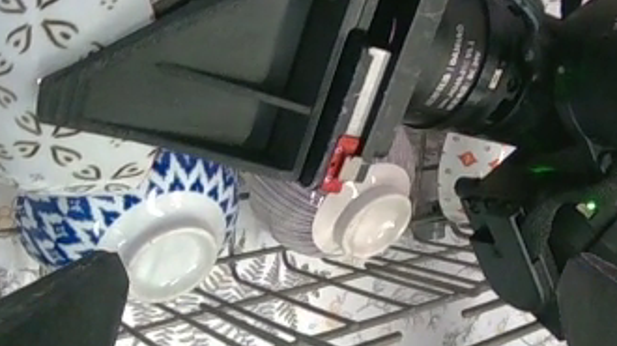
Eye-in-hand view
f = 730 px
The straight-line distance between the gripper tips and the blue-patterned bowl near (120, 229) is 17.8 cm.
